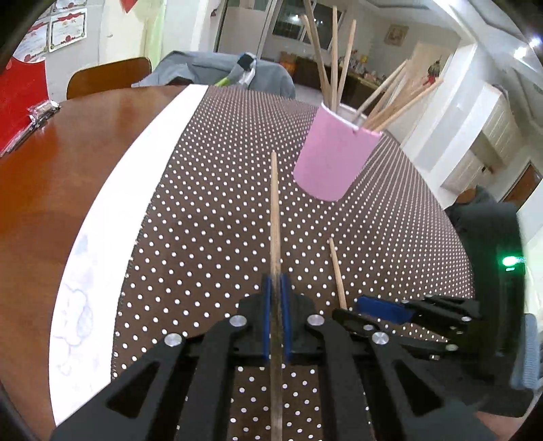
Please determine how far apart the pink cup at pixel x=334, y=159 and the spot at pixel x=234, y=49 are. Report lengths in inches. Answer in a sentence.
The pink cup at pixel x=334, y=159 and the spot at pixel x=234, y=49 are 137.4 inches apart.

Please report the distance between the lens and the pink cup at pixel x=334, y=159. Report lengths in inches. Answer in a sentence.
The camera sees the pink cup at pixel x=334, y=159 at a depth of 8.3 inches.

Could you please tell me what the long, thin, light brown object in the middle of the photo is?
A wooden stick

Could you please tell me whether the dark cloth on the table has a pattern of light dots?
Yes, it does.

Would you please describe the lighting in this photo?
The scene is brightly lit, with the background looking washed out in places.

